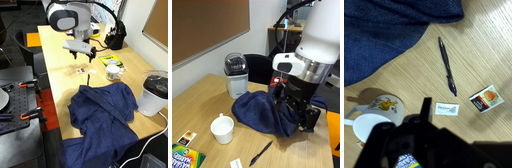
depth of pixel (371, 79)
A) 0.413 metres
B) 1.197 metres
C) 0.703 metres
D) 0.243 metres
A) 0.413 metres
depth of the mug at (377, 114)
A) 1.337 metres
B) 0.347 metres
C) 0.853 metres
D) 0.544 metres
B) 0.347 metres
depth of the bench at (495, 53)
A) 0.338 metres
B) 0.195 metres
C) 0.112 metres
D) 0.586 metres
A) 0.338 metres
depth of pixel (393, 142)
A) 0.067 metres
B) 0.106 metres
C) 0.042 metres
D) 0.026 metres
B) 0.106 metres
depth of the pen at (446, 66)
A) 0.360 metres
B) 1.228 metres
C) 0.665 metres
A) 0.360 metres
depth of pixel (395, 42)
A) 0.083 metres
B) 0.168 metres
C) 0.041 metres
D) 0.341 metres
D) 0.341 metres
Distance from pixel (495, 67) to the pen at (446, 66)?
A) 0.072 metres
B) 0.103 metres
B) 0.103 metres
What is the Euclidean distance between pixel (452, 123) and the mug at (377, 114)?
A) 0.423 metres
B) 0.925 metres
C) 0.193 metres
C) 0.193 metres
